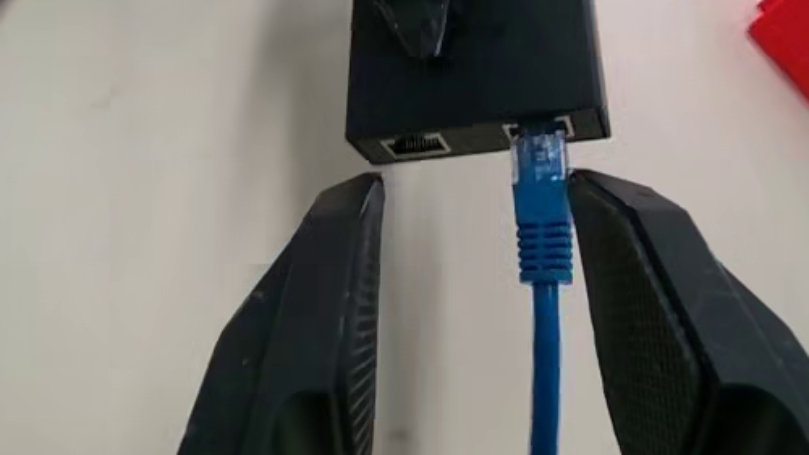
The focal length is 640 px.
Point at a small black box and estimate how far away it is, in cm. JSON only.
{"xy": [520, 62], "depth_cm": 13.5}
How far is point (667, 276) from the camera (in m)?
0.067
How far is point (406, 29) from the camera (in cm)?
13.8
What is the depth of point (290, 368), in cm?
6.1
